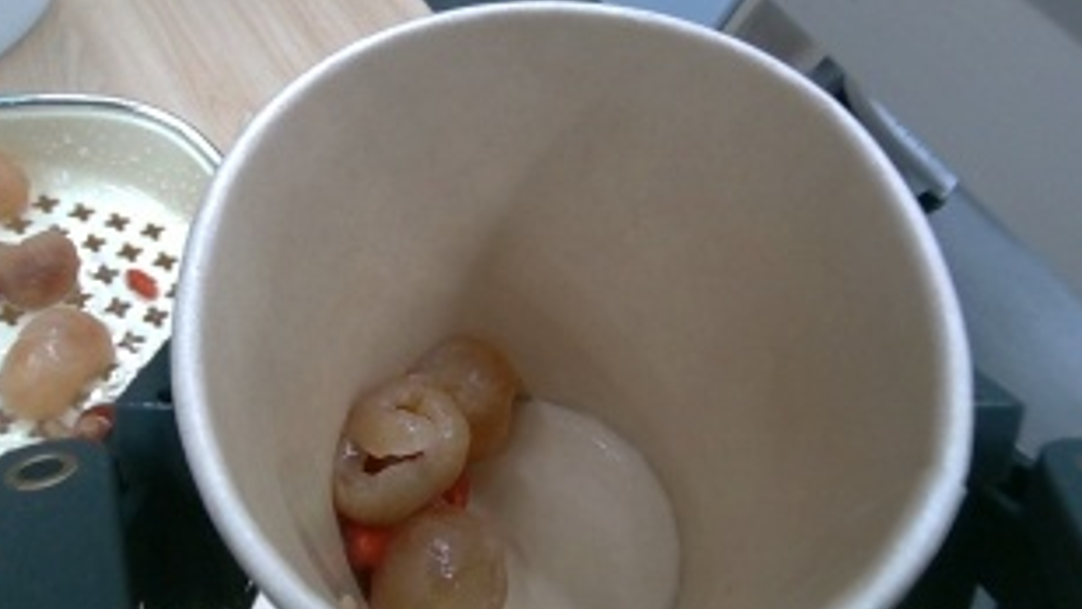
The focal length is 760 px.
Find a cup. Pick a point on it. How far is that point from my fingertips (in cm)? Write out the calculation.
Where the fingertips would meet: pixel (523, 309), depth: about 11.2 cm
Cup: pixel (702, 229), depth: about 10.2 cm
Ahead = object depth - fingertip depth = 10.2 - 11.2 = -1.0 cm
Right of the fingertips: about 2.3 cm
Down from the fingertips: about -1.1 cm
Straight-line distance = sqrt(ahead^2 + right^2 + down^2) = sqrt((-1.0)^2 + 2.3^2 + (-1.1)^2) = 2.7 cm
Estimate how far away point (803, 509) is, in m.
0.09
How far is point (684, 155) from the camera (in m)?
0.10
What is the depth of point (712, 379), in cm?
11.5
